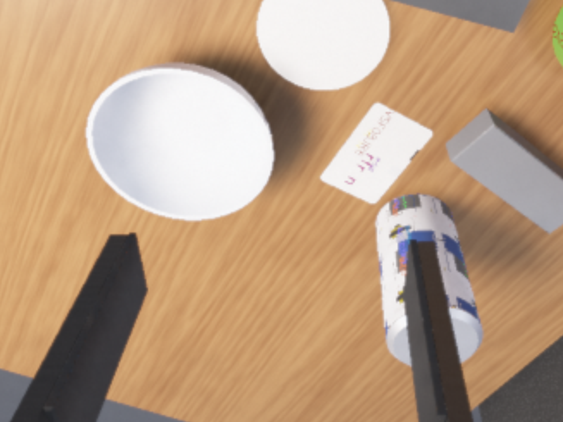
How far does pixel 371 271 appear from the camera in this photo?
523 millimetres

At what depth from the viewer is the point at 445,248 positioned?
16.07 inches

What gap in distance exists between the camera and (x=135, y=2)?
365mm

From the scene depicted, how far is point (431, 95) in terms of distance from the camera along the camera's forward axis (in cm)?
39.4

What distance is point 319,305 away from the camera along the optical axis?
56.0 centimetres

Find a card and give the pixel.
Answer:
(376, 154)

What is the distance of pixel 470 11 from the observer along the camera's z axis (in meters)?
0.339

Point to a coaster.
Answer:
(322, 28)

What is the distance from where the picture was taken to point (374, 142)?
42.5 cm

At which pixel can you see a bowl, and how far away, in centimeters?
[181, 142], 43.6 centimeters

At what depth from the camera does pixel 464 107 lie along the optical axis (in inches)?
15.67
